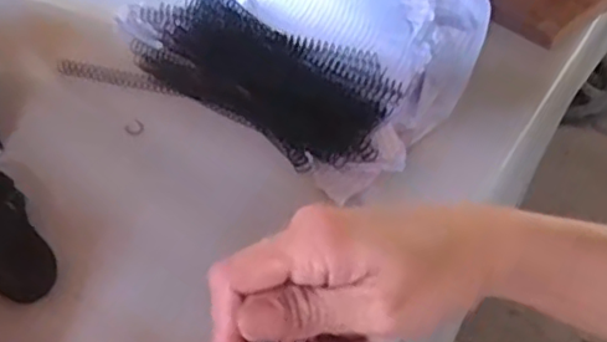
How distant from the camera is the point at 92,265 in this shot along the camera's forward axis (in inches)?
18.48

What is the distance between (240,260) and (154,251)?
23.4 cm

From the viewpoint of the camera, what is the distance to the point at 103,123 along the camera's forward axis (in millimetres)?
557

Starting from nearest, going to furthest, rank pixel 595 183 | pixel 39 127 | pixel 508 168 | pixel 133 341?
pixel 133 341 < pixel 39 127 < pixel 508 168 < pixel 595 183

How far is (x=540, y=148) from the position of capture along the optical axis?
0.715 meters

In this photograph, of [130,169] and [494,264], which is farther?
[130,169]

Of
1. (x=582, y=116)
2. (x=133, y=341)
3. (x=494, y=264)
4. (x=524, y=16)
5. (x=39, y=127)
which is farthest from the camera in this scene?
(x=582, y=116)

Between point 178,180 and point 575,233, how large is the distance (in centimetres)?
30.1

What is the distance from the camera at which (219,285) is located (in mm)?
262

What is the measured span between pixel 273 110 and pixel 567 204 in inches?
46.94

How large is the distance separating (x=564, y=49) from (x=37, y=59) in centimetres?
45.2

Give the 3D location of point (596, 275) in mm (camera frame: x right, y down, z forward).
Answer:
(124, 44, 304)

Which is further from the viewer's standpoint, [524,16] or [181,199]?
[524,16]

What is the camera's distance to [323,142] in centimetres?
57.0

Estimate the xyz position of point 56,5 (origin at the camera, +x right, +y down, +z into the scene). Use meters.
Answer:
(-0.223, -0.149, 0.648)

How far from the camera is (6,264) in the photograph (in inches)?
17.54

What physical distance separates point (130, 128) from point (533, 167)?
407mm

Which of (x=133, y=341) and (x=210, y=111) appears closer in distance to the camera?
(x=133, y=341)

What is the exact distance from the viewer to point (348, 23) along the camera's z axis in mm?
630

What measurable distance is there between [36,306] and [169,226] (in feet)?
0.335

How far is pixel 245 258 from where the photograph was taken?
26.4cm

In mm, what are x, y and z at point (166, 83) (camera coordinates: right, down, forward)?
(-112, -71, 592)

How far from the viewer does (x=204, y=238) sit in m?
0.492
